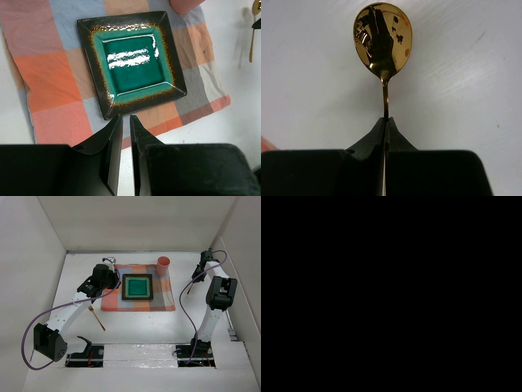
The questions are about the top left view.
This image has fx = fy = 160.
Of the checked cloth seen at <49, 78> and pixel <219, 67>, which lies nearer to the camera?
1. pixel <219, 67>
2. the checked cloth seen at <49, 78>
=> 2
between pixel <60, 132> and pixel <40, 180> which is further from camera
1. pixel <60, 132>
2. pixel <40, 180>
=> 1
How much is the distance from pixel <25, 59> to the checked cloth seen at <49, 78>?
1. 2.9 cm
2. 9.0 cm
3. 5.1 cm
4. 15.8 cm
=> 3
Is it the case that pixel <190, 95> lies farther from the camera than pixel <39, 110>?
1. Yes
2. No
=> 1
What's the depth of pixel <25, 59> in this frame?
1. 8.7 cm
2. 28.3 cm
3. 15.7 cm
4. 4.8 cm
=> 2
